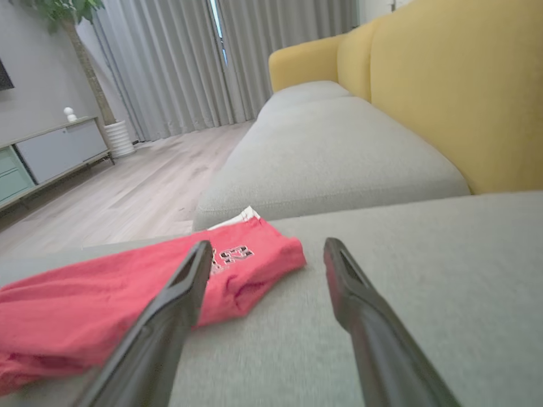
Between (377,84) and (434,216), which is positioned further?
(377,84)

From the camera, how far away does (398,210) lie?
0.366 metres

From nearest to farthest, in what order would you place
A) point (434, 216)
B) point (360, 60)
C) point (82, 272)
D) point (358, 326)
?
point (358, 326)
point (82, 272)
point (434, 216)
point (360, 60)

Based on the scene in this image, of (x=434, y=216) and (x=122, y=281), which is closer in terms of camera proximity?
(x=122, y=281)

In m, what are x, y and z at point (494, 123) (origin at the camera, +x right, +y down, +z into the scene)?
(0.372, -0.133, 0.476)

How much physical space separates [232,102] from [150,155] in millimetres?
1238

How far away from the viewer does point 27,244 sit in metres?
1.464

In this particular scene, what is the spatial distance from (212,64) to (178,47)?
43.0cm

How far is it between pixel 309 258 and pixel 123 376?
250 millimetres

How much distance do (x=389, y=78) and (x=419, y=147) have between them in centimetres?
57.1

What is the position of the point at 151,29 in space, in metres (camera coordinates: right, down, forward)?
(-1.363, -1.970, 3.239)

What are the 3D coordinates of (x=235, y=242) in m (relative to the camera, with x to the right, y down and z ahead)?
(-0.043, 0.047, 0.328)

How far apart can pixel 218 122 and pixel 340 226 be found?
352.9 centimetres

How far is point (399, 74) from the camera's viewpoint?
94.8cm

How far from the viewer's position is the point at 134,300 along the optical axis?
0.768 ft

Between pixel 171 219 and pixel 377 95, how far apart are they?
43.57 inches

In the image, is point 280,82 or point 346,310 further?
point 280,82

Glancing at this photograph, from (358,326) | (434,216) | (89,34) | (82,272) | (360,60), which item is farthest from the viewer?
(89,34)

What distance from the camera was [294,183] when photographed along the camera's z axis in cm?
57.3

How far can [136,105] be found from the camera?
359.6 cm

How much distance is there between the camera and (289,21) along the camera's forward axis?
121.99 inches

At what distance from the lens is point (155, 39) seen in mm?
3274

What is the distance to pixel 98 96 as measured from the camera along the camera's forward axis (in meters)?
2.969
